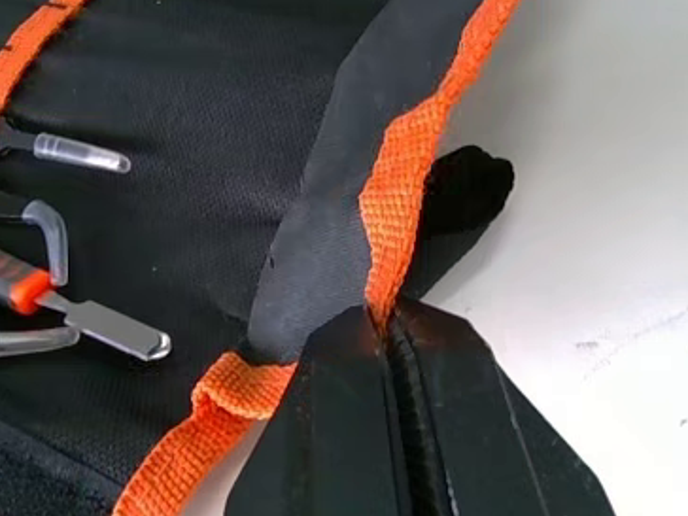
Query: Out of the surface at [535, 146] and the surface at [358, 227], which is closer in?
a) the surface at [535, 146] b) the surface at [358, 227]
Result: b
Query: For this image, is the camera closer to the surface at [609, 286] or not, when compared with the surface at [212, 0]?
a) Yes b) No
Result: a
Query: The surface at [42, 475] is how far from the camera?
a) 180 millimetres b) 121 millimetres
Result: b
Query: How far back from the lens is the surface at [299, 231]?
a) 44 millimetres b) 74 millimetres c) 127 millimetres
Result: c
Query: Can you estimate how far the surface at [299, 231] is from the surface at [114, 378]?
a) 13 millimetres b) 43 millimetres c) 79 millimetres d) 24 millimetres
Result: b
